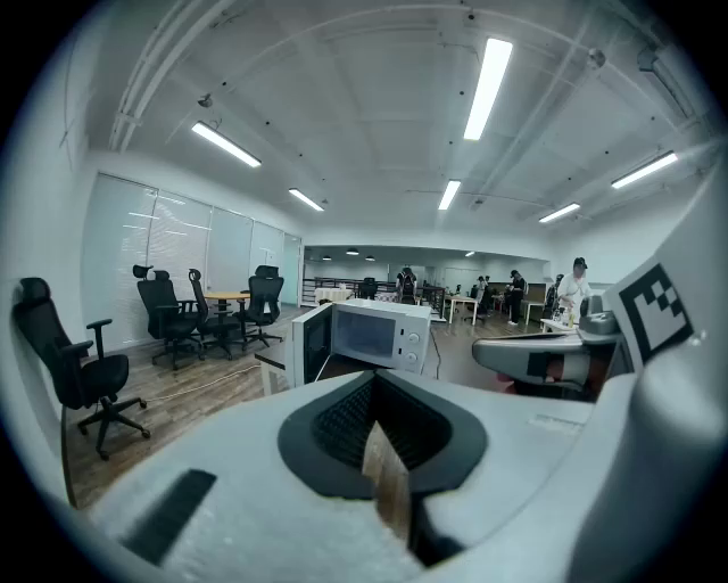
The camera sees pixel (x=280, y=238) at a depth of 4479 mm.
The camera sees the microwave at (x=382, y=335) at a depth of 730 mm.
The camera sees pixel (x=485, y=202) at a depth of 3857 mm.
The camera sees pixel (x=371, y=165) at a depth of 3369 mm.
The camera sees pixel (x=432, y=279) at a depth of 5722 mm.
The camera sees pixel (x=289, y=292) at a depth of 5152 mm.
